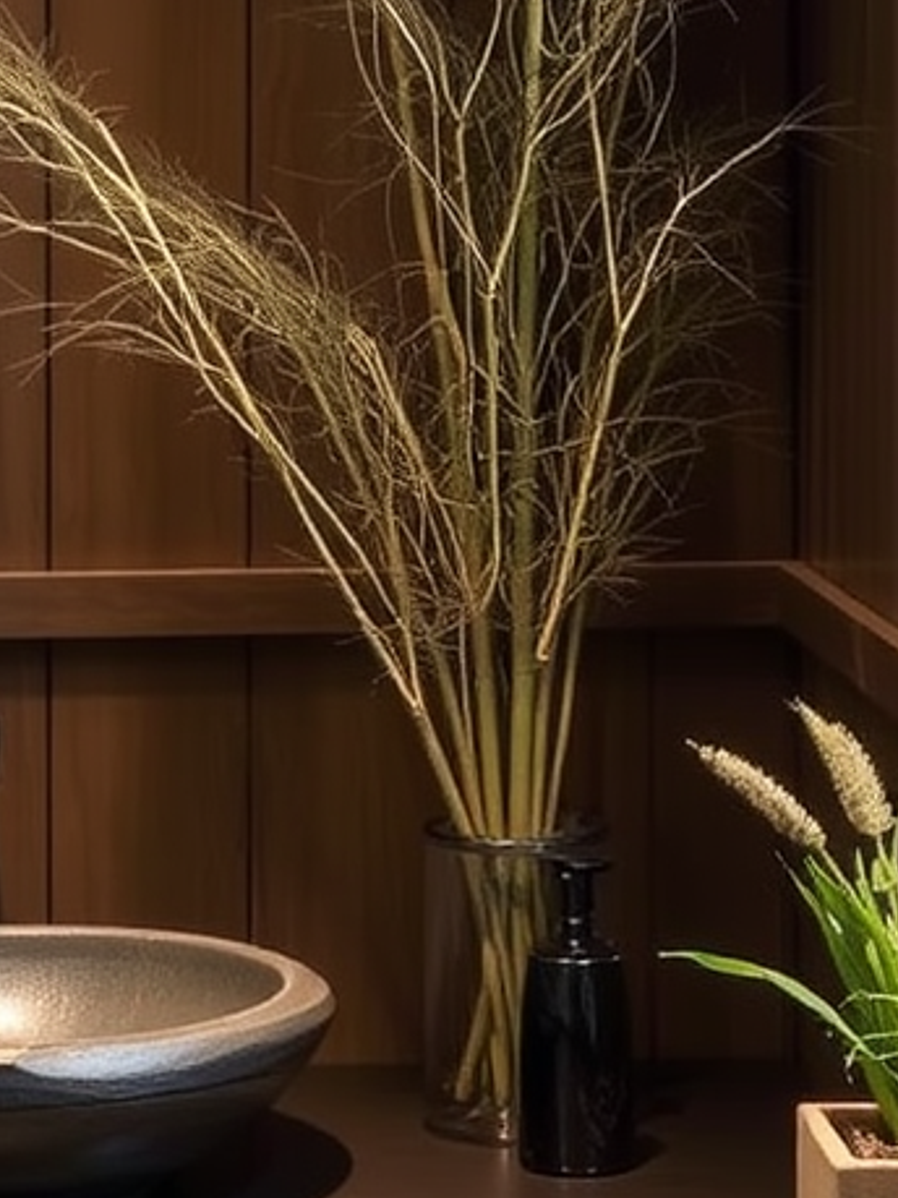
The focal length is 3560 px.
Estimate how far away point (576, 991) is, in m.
2.209
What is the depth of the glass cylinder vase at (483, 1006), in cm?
233.4
